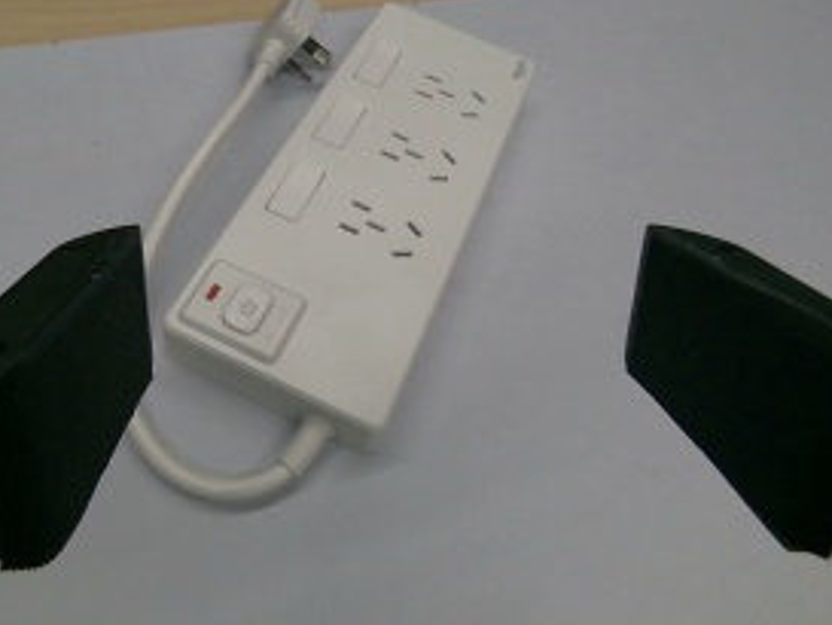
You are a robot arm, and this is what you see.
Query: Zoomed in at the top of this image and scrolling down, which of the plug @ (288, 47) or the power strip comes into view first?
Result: the plug
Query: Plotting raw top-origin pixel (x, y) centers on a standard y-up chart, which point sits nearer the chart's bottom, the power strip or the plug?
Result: the plug
